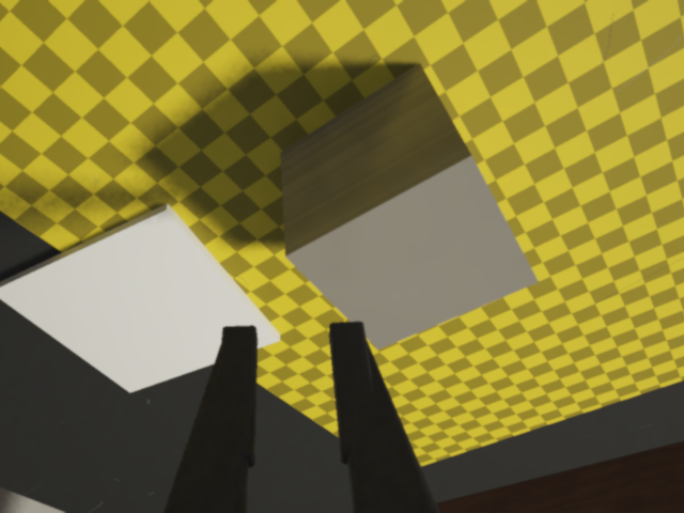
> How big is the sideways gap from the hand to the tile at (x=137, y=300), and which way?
6.2 cm to the left
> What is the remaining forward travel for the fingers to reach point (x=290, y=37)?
around 6.3 cm
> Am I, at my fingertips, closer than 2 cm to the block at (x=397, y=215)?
no
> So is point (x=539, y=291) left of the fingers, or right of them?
right
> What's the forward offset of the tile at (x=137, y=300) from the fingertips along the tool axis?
around 5.4 cm
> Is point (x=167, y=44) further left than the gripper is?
yes
